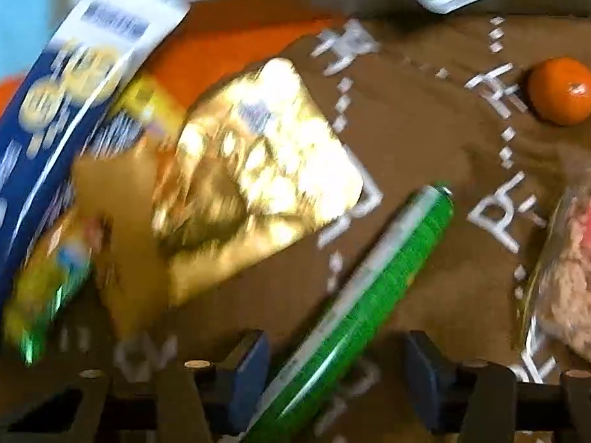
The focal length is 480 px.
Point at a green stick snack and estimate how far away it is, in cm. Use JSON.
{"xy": [298, 393], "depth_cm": 13.6}
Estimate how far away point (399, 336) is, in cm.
15.6
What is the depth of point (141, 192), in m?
0.136
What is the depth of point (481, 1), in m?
0.195
